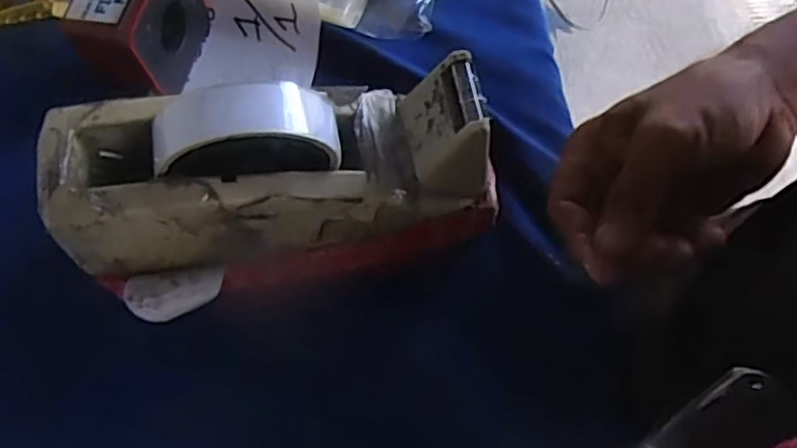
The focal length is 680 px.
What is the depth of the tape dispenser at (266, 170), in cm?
33.1
